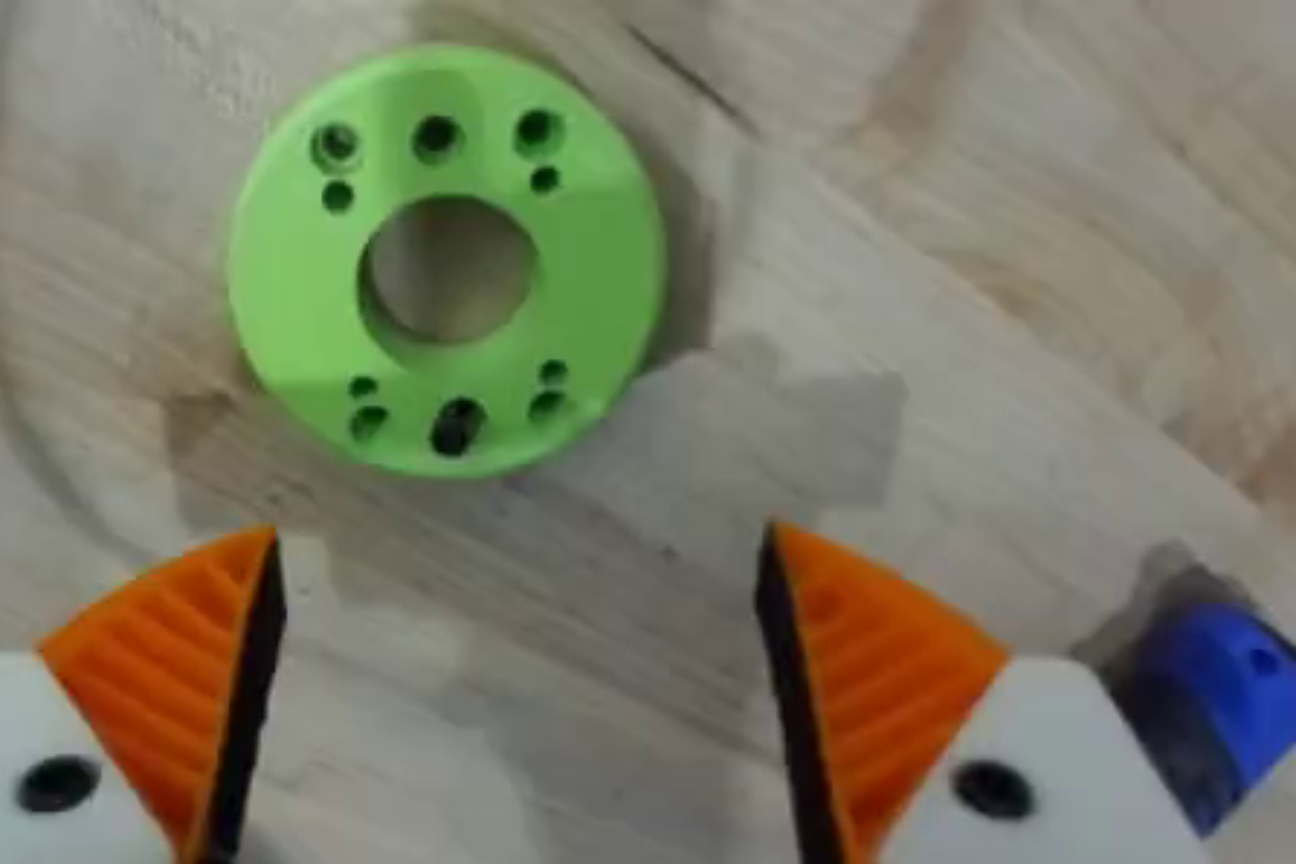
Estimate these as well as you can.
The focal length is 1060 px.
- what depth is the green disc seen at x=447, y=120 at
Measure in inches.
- 8.0 in.
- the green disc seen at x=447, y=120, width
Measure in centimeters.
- 8.6 cm.
